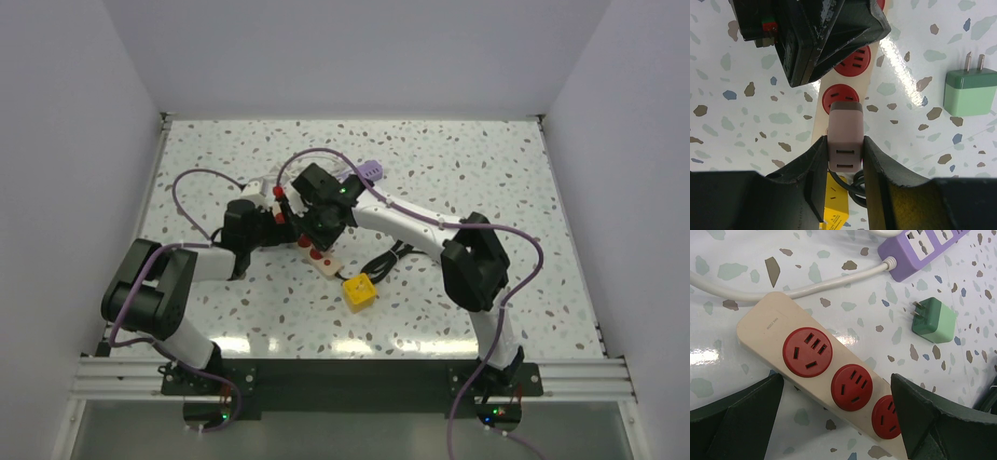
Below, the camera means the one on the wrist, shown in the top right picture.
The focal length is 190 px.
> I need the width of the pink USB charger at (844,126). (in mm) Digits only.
25
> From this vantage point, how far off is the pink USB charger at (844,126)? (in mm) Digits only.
134
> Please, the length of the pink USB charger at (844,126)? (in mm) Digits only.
55
